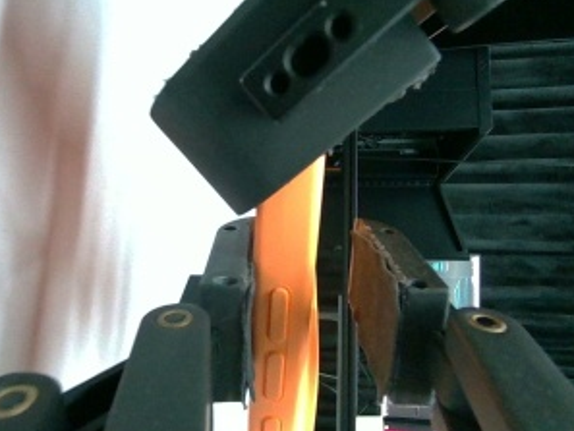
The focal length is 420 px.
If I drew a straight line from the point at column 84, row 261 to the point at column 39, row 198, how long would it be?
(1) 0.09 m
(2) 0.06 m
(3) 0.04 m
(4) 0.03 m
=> 4
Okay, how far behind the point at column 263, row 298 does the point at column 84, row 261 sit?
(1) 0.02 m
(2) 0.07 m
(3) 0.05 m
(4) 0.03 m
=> 3
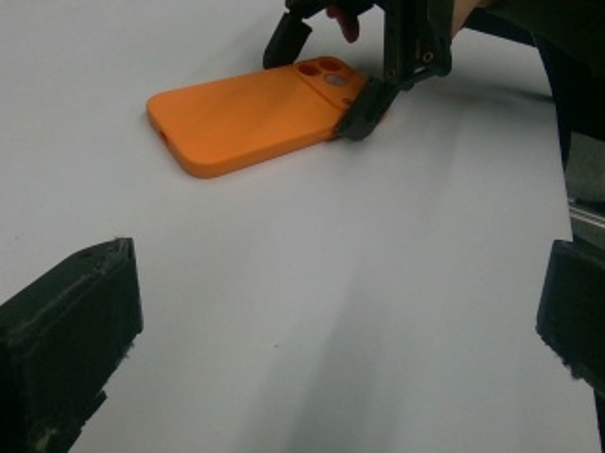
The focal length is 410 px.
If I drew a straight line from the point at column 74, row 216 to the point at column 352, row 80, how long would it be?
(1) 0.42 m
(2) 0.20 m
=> 2
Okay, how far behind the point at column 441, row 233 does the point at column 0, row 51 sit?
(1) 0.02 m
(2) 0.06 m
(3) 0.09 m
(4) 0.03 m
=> 2
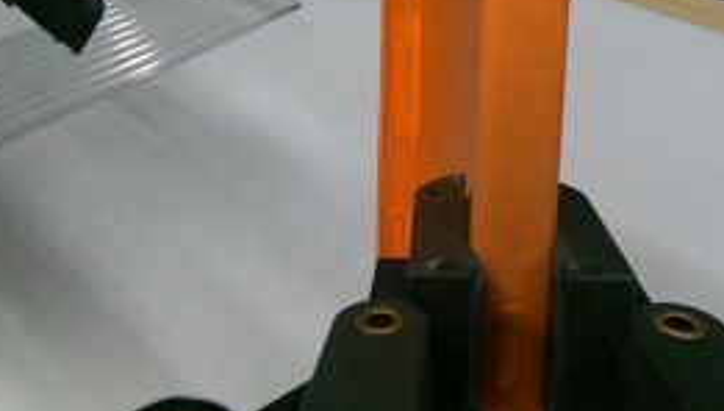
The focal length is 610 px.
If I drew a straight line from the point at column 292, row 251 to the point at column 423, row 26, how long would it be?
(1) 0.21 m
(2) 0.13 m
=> 2
